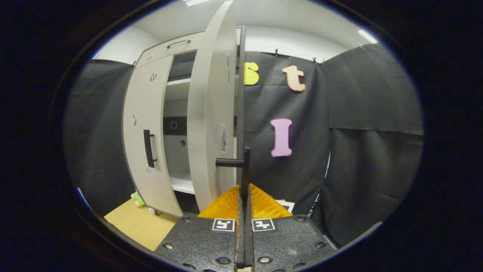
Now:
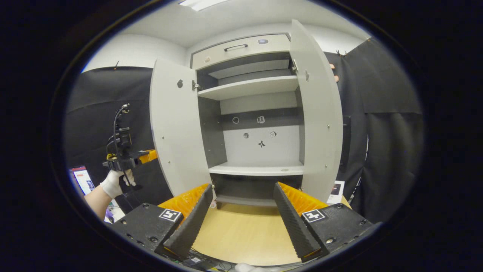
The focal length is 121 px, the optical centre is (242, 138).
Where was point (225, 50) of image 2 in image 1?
[168, 46]
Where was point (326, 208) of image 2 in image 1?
on the gripper
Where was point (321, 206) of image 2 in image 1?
on the gripper
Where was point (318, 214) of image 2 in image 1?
on the gripper
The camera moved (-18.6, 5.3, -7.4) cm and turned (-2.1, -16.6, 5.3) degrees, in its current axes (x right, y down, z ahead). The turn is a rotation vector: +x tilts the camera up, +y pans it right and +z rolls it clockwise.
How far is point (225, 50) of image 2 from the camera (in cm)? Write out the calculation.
Match in image 1: (168, 46)
Lens distortion: too large to triangulate
Depth: about 43.8 cm
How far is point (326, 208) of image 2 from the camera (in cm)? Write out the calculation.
Match in image 1: it moves with the camera, so can't triangulate
Depth: about 6.5 cm
